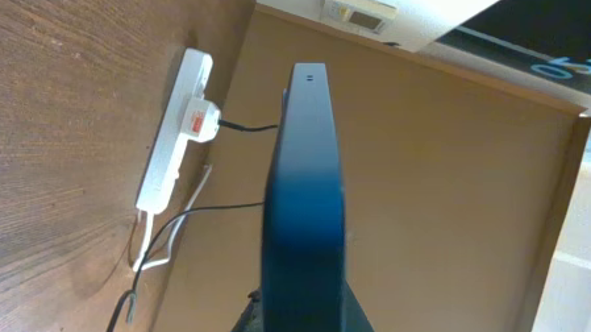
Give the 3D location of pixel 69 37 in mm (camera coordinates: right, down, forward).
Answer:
(-141, -80, 268)

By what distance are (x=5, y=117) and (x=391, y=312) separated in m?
0.850

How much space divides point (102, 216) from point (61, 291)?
2.86 inches

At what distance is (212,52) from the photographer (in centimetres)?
63.9

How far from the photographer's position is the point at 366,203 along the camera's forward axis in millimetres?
908

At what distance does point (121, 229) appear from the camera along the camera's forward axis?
49.0 cm

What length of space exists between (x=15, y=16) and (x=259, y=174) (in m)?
0.706

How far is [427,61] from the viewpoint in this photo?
2.942 ft

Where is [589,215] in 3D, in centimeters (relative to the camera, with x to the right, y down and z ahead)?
(146.1, 24.7, 205.6)

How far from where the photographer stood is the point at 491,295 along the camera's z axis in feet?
3.043

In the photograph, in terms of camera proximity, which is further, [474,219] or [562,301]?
[562,301]

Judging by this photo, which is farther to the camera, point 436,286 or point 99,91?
point 436,286

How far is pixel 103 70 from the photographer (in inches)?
12.85

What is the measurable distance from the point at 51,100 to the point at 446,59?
81.0 centimetres

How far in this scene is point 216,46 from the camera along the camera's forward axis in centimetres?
65.6

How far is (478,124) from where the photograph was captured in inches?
35.75

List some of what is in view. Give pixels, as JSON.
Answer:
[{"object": "phone", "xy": [304, 212]}]

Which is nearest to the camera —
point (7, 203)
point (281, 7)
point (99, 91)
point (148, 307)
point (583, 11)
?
point (7, 203)
